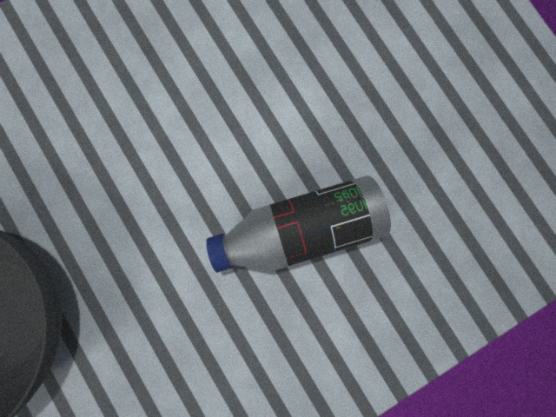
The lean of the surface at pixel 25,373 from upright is 58°.
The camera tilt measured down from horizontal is 85°.
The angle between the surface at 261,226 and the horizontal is 23°.
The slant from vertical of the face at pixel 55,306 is 13°.
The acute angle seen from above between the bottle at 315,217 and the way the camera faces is 74°.
